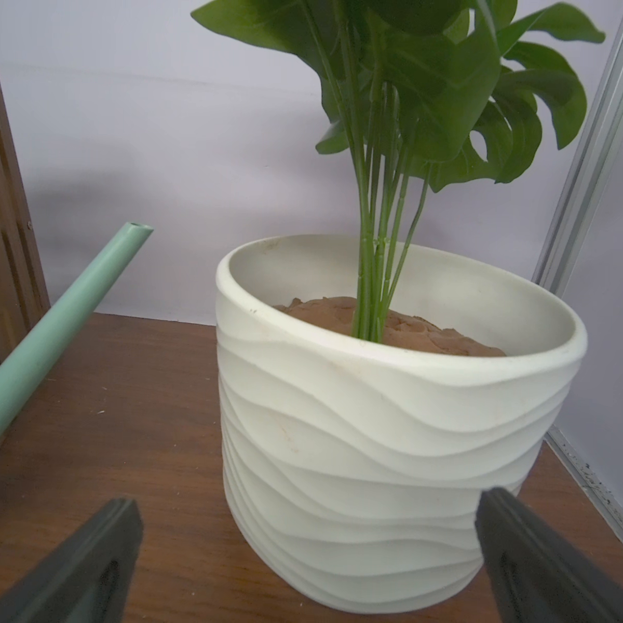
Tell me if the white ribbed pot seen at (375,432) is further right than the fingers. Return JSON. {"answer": true}
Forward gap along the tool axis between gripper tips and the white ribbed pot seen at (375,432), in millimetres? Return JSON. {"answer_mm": 36}
